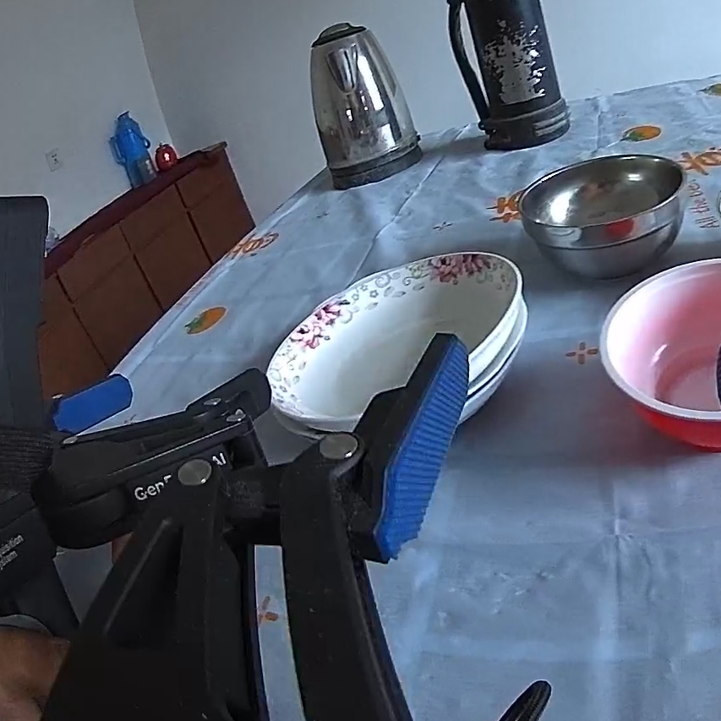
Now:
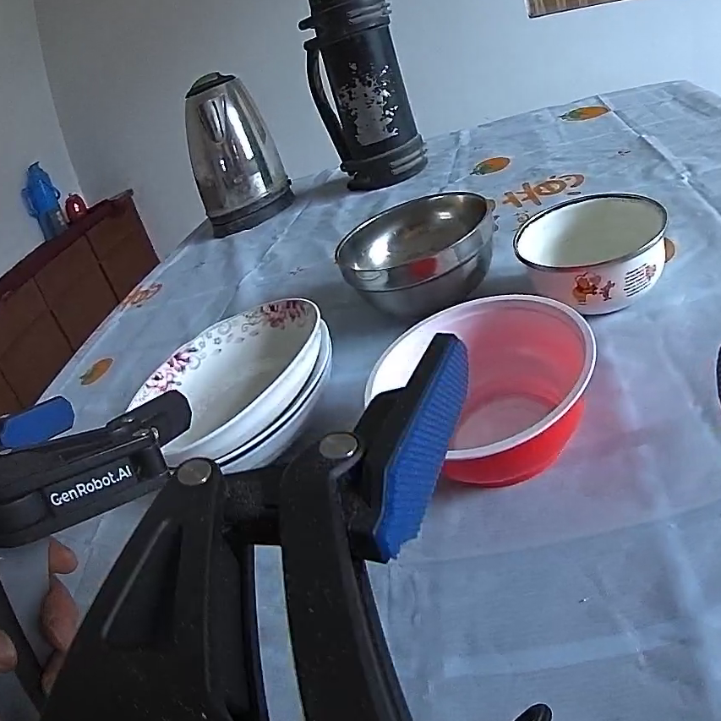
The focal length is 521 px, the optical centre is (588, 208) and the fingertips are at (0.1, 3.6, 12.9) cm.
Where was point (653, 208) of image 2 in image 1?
out of view
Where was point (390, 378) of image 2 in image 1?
[621, 336]
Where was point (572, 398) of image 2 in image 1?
out of view
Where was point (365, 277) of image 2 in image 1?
[555, 232]
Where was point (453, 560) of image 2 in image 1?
[687, 530]
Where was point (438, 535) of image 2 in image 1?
[665, 504]
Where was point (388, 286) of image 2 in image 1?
[578, 244]
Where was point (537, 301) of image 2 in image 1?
out of view
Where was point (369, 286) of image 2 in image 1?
[558, 243]
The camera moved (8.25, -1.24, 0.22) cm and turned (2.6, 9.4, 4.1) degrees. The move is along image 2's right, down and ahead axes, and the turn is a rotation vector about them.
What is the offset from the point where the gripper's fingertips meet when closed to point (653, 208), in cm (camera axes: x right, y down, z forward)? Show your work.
Same point in image 1: out of view, so can't triangulate
Estimated depth ≈ 37.2 cm
Right of the camera = (x - centre x) · depth / focal length = (653 - 588) · 37.2 / 521 = 4.6 cm
Down from the camera = (y - centre y) · depth / focal length = (208 - 208) · 37.2 / 521 = 0.0 cm
From the fingertips = (right, down, depth) - fingertips = (4.6, 0.0, 37.2) - (0.1, 3.6, 12.9) = (4.5, -3.6, 24.3) cm
Between the fingers? no
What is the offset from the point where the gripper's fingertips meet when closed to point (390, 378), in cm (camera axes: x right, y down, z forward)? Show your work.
Same point in image 1: (621, 336)
Lens distortion: too large to triangulate
Estimated depth ≈ 24.9 cm
Right of the camera ≈ -10.4 cm
Down from the camera ≈ 8.9 cm
From the fingertips = (right, down, depth) - fingertips = (-10.4, 8.9, 24.9) - (0.1, 3.6, 12.9) = (-10.5, 5.3, 12.0) cm
Between the fingers? no
